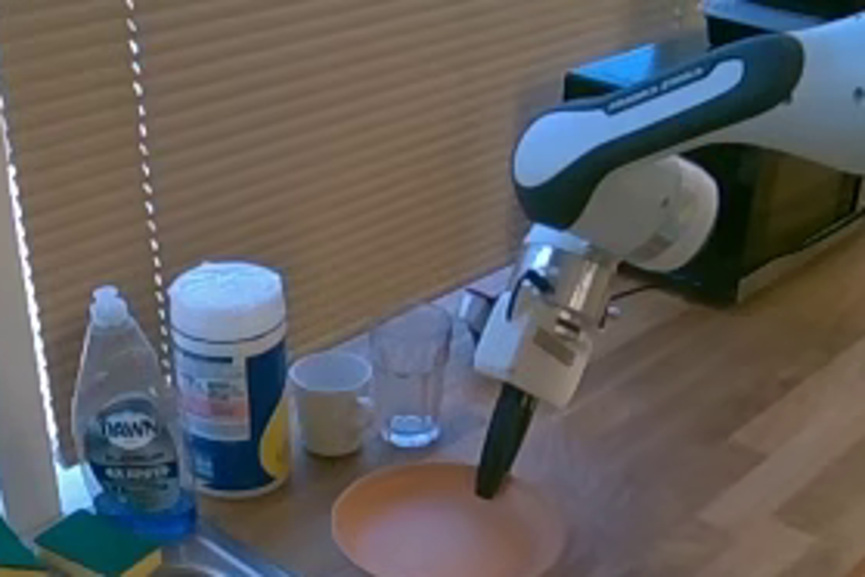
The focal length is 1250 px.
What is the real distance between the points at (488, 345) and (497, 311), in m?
0.030
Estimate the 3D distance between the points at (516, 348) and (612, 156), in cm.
18.0
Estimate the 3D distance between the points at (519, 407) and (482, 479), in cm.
7.4
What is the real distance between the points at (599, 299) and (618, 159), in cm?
19.4
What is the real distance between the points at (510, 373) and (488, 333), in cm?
3.8
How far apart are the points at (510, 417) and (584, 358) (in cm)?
12.7
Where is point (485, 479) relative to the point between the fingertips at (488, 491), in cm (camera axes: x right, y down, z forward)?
-0.4, -1.2, -0.7
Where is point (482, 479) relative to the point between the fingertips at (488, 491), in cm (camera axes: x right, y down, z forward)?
-0.6, -1.1, -0.5
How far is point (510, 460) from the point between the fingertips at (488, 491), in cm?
3.4
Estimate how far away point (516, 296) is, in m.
1.033
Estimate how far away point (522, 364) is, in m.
1.051
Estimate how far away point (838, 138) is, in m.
0.837
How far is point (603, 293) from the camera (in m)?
1.098
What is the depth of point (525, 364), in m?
1.058
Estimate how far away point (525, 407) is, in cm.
111.4
